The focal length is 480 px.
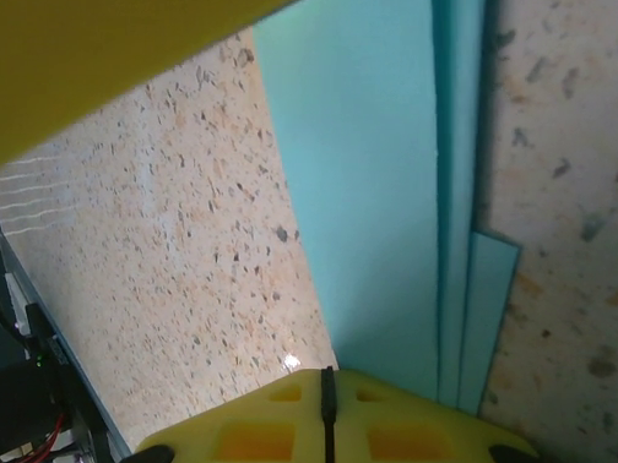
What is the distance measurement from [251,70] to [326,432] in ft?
0.223

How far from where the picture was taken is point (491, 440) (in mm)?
64

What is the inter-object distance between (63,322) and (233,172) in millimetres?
324

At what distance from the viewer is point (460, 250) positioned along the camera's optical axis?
65mm

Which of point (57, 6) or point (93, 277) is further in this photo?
point (93, 277)

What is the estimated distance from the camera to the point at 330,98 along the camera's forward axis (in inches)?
2.91

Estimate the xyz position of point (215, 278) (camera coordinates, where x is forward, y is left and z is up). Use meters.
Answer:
(0.133, 0.026, -0.013)

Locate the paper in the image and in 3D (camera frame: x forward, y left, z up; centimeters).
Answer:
(370, 163), at (7.2, -0.9, 1.0)

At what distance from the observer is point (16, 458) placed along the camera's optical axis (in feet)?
1.236

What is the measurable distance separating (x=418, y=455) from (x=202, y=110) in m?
0.087

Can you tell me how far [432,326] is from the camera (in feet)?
0.236

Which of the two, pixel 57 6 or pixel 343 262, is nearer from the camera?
pixel 57 6

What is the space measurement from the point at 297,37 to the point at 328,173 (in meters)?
0.022

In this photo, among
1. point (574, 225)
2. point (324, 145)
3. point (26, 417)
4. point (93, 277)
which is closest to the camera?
point (574, 225)

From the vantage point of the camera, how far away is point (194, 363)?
0.163 meters

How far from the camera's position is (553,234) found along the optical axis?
5.6cm

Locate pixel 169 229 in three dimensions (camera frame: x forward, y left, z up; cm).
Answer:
(15.1, 4.3, 0.1)

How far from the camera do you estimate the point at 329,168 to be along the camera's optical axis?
3.11 inches
